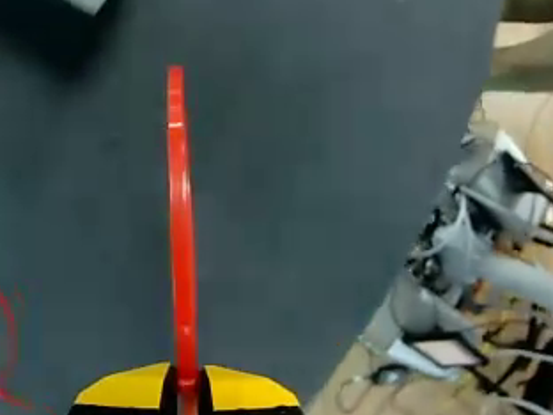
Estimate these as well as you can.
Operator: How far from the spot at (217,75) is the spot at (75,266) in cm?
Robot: 20.9 centimetres
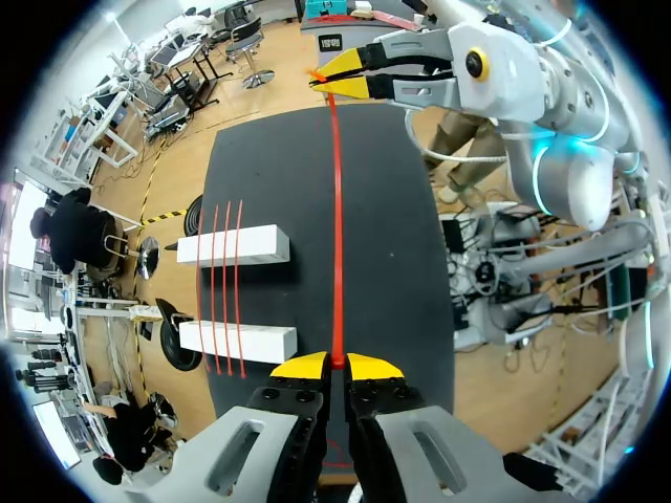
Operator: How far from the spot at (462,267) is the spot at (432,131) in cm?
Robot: 112.4 centimetres
